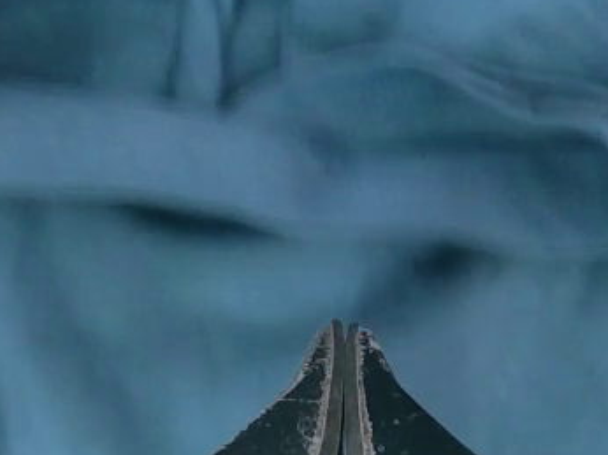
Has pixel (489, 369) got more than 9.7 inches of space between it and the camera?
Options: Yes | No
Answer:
No
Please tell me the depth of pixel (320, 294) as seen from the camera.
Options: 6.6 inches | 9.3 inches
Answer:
6.6 inches
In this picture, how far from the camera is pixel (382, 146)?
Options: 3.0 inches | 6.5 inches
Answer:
6.5 inches
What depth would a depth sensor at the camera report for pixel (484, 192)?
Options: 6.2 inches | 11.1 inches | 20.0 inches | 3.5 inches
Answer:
6.2 inches
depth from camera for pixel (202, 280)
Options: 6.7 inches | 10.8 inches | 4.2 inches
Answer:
6.7 inches
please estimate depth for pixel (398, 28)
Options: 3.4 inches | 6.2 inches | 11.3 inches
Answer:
6.2 inches
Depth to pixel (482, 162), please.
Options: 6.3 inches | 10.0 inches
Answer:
6.3 inches
